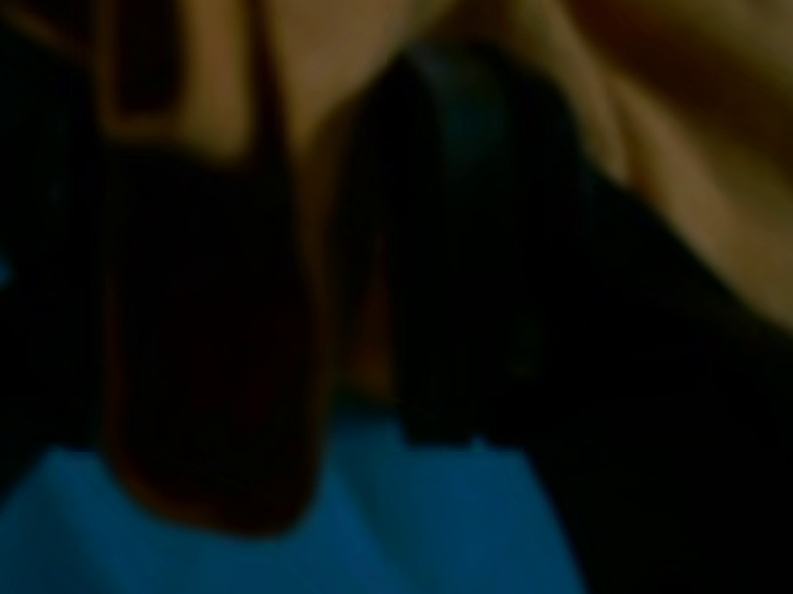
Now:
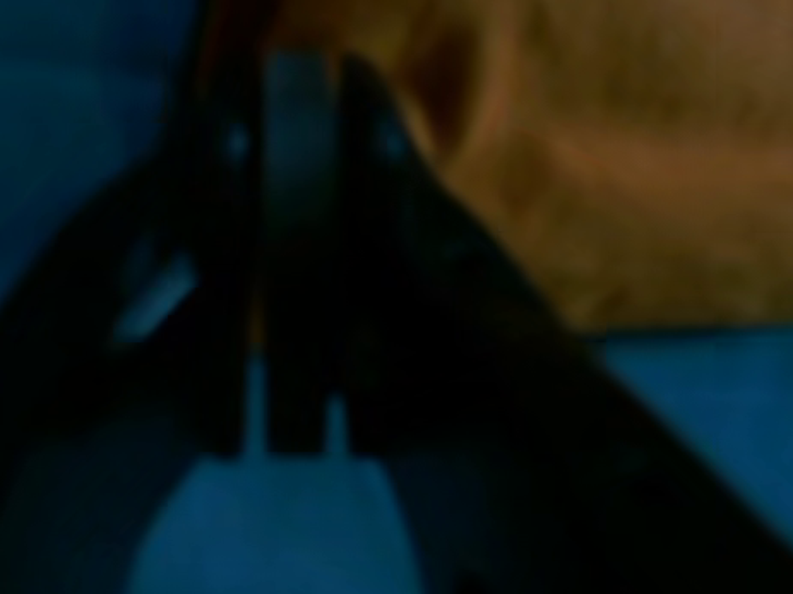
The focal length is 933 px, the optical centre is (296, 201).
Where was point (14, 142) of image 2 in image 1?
out of view
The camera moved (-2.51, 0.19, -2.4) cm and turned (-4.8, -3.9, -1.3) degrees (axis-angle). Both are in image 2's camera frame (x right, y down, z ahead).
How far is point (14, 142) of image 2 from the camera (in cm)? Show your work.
In image 1: out of view, so can't triangulate
Estimated depth ≈ 12.5 cm
